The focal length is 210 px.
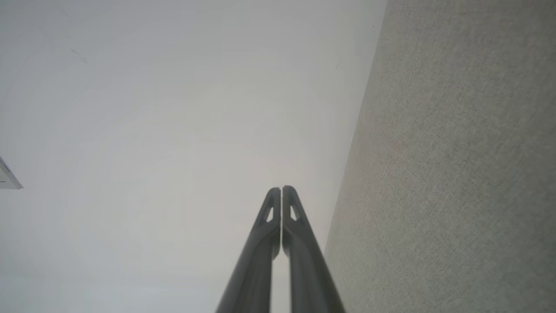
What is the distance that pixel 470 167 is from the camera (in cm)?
14.7

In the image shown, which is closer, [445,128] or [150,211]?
[445,128]

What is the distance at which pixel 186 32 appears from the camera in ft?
1.534

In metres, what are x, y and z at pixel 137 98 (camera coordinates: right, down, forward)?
(-0.346, -0.142, 0.524)

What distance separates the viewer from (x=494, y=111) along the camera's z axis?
13.1 cm

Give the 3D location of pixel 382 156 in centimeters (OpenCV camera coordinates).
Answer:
(13.7, 0.1, 27.9)

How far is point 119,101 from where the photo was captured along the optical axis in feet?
1.715

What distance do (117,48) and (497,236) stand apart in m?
0.665

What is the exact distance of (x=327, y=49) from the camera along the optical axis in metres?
0.510

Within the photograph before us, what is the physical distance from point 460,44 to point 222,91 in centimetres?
46.7

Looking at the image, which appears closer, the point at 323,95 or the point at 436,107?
the point at 436,107

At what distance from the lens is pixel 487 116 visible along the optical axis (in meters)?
0.136

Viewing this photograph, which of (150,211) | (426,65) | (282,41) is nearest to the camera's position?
(426,65)

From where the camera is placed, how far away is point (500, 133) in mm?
127

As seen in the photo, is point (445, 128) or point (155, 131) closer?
point (445, 128)

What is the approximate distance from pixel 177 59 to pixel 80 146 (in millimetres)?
364

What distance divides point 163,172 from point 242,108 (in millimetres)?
312

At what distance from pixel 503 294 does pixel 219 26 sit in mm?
578

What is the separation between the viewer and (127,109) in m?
0.534

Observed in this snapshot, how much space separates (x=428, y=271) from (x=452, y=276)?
0.087 ft

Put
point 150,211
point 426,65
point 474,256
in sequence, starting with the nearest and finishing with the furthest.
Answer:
1. point 474,256
2. point 426,65
3. point 150,211

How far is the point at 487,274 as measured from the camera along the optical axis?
0.132 meters

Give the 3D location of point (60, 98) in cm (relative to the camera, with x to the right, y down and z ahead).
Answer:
(-52.8, -14.0, 49.9)
